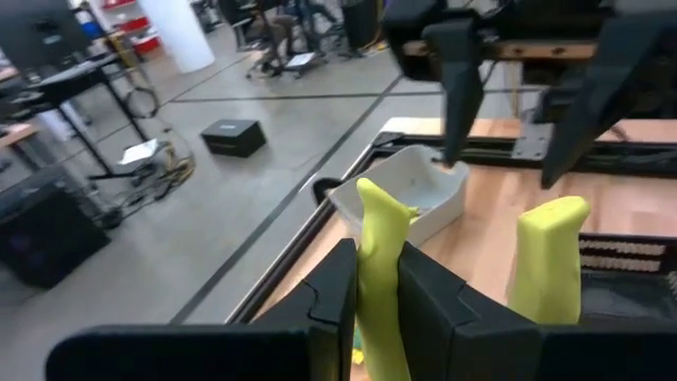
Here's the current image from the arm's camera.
what depth is the grey tray at pixel (407, 191) at
Answer: That's 0.63m.
What depth does the camera see the spot at pixel (410, 187) at?
Answer: Roughly 0.64m from the viewpoint.
Distance of the spot at pixel (258, 183) from camera < 5.6m?
Answer: yes
